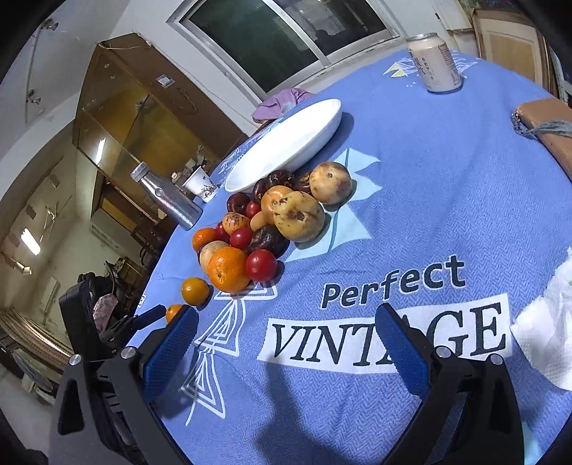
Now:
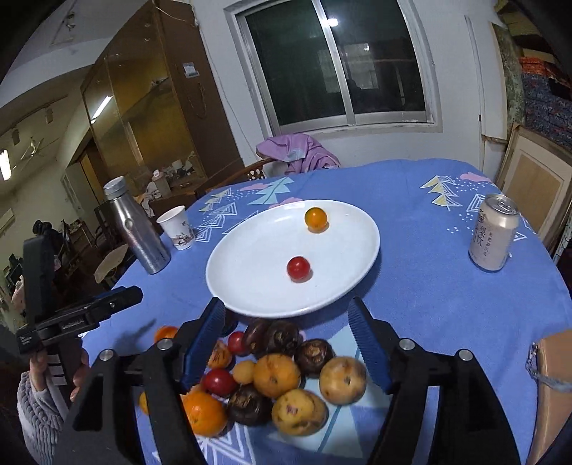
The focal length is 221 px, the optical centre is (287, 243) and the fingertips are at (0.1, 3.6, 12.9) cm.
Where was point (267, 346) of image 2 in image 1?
[268, 187]
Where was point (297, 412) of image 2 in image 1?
[287, 199]
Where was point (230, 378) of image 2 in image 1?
[249, 231]
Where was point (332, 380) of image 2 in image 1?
[317, 178]
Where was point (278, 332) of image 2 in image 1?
[273, 175]
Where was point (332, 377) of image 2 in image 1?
[316, 177]
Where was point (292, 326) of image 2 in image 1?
[284, 170]
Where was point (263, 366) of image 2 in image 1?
[266, 197]
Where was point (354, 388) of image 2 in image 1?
[337, 177]
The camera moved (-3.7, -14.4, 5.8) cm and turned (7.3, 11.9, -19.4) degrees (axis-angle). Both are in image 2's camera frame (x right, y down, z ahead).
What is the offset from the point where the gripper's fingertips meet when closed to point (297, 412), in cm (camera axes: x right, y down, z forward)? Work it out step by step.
Match in image 1: (287, 199)
Lens distortion: too large to triangulate
Depth by eye ≈ 12.9 cm
Right of the camera ≈ 0.8 cm
Down from the camera ≈ 12.5 cm
From the fingertips = (right, down, depth) − fingertips = (0.8, 12.5, 12.9) − (0.1, 3.6, 12.9) = (0.7, 8.9, 0.0) cm
Would the fingertips close on that exact spot? no
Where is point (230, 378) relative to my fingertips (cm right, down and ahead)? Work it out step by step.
Match in image 1: (249, 231)
Lens distortion: too large to triangulate
Depth by eye ≈ 18.6 cm
Right of the camera ≈ -5.7 cm
Down from the camera ≈ 13.6 cm
From the fingertips = (right, down, depth) − fingertips = (-5.7, 13.6, 18.6) − (0.1, 3.6, 12.9) = (-5.8, 10.0, 5.7) cm
Would the fingertips close on that exact spot? no
